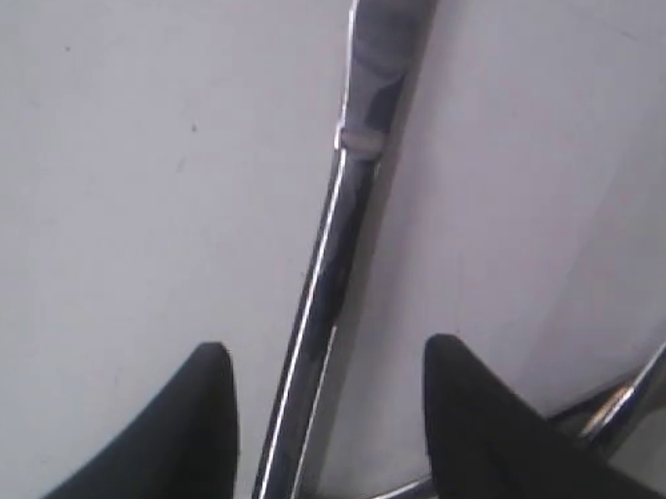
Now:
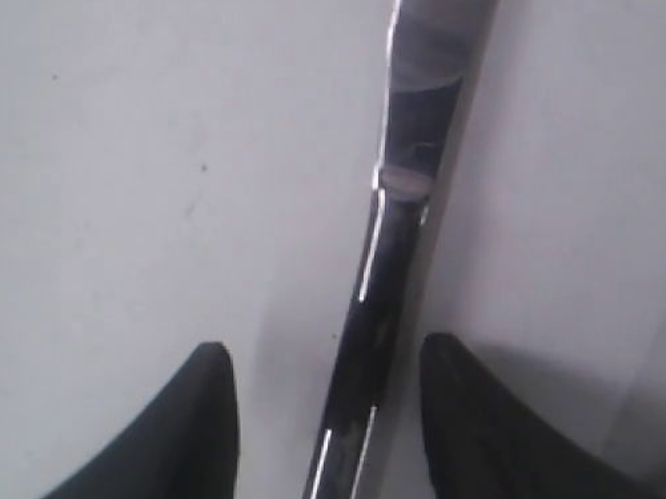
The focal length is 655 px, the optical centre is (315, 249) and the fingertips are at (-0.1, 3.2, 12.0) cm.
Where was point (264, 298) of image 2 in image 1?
[243, 242]
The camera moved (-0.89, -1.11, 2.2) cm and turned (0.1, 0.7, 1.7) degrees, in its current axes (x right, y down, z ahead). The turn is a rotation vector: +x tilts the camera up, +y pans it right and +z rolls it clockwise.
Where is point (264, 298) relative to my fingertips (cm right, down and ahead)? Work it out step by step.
In image 1: (243, 242)
Lens distortion: small
Without the rotation = (243, 242) rotated by (-0.1, -0.7, -1.7) degrees = (235, 245)
Shift in y = 245 - 298 = -53 px
Pixels from centre = 245 - 249 = -4 px
Depth = (focal length * move down - pixels from centre * move ahead) / shift = (655 * (-1.11) - (-4) * 2.2) / (-53) = (-727.05 - (-8.8)) / (-53) = -718.25 / (-53) = 13.6 cm
Right of the camera = (x - centre x) * depth / focal length = (264 - 315) * 13.6 / 655 = -1.1 cm
Down from the camera = (y - centre y) * depth / focal length = (298 - 249) * 13.6 / 655 = 1.0 cm
Offset = (right, down, depth) - fingertips = (-1.1, 1.0, 13.6) - (-0.1, 3.2, 12.0) = (-1.0, -2.2, 1.6) cm
Between the fingers? no
